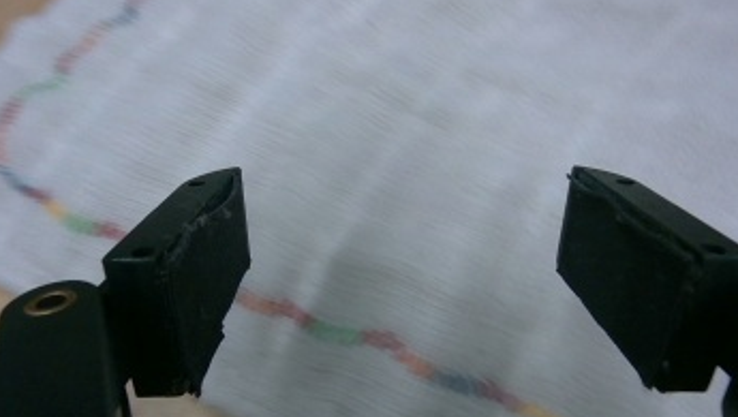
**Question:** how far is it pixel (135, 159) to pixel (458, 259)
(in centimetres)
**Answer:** Looks like 12.5 cm.

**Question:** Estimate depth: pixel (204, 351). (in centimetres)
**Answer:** The camera is 7.8 cm from pixel (204, 351).

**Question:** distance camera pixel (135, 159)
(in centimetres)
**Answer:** Depth: 17.5 cm.

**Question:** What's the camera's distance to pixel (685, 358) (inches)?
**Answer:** 2.9 in from the camera.

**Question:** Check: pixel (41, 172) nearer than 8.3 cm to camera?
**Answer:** Nope.

